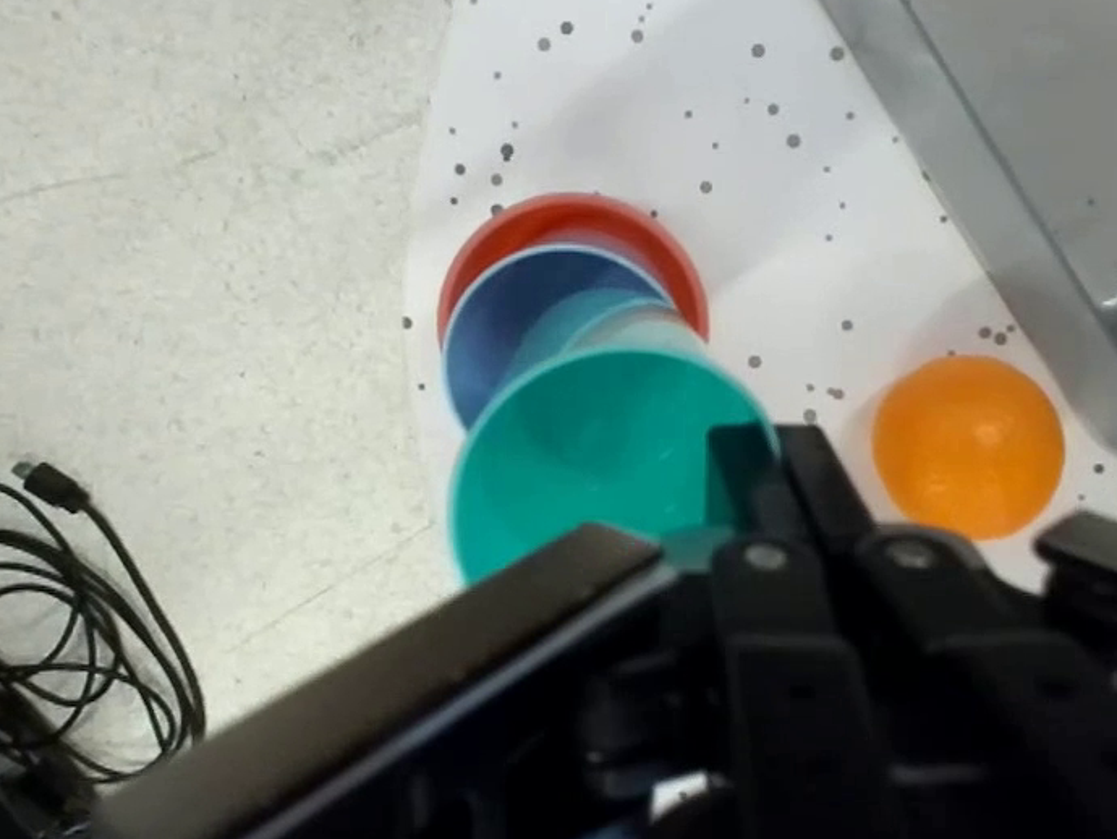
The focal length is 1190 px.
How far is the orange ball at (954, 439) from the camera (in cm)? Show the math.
True span ≈ 4.2 cm
Endpoints: (874, 414), (1060, 474)
Apparent span = √((1060 − 874)² + (474 − 414)²) = 195 px
Distance from the camera = focal length × true span ÷ apparent span = 1190 × 4.2 ÷ 195 = 25.6 cm
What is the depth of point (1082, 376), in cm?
28.0
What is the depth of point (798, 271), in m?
0.29
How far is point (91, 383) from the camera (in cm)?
93.2
